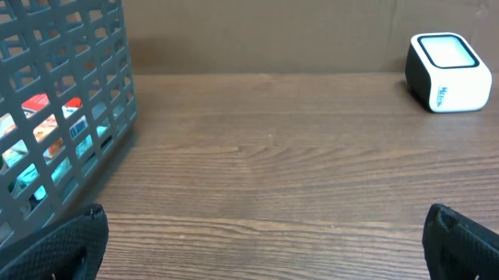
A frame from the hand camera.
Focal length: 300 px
Is it a move to the right to line the TCP up with the basket at pixel (48, 46)? Return JSON.
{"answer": false}
Is the gripper going to be short of the basket at pixel (48, 46) even after moving 400 mm in the direction it points? Return JSON.
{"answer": false}
In the wrist cam view, is the basket at pixel (48, 46) up or down from where the gripper points, and by how much in millimeters? Return JSON. Positive means down.
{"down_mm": -15}
